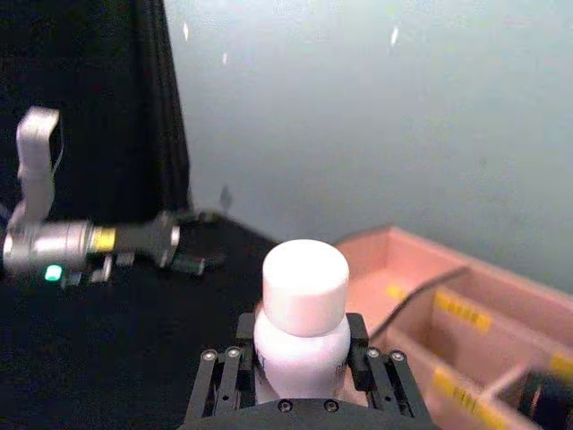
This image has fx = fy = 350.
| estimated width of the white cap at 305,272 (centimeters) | 3.1 |
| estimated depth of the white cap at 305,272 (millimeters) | 127 |
